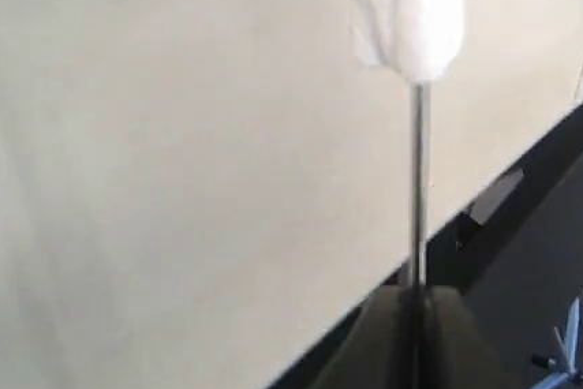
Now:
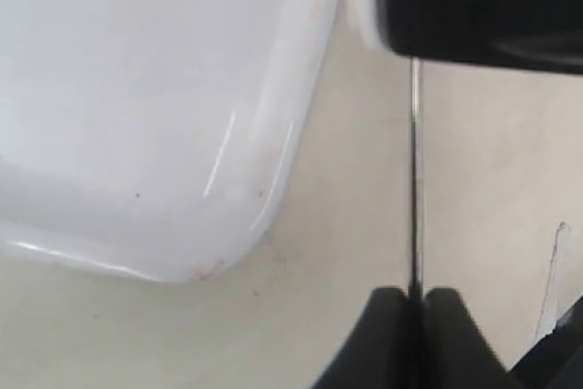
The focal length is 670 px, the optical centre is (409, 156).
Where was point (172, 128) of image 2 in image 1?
out of view
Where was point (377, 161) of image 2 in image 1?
out of view
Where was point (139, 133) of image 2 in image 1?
out of view
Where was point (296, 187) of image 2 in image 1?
out of view
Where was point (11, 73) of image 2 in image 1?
out of view
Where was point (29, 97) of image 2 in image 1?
out of view
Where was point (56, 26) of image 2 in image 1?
out of view
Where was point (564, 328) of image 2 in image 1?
out of view
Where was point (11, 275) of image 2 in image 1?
out of view
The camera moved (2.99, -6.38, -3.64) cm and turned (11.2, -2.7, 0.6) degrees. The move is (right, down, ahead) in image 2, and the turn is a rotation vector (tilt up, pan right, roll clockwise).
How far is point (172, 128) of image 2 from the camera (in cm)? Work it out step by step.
Match in image 1: out of view, so can't triangulate
Depth ≈ 18.4 cm
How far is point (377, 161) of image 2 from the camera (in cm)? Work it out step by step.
Match in image 1: out of view, so can't triangulate
Depth ≈ 25.5 cm
